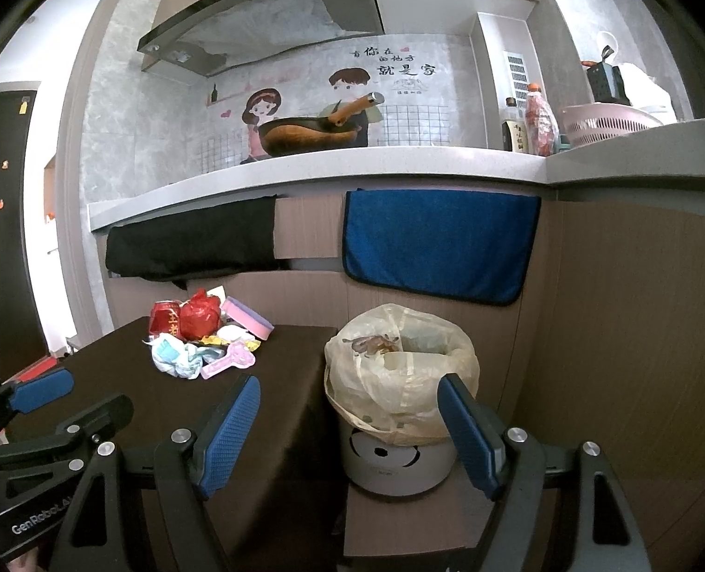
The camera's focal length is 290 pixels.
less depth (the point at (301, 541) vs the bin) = point at (301, 541)
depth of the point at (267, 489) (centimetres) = 21.2
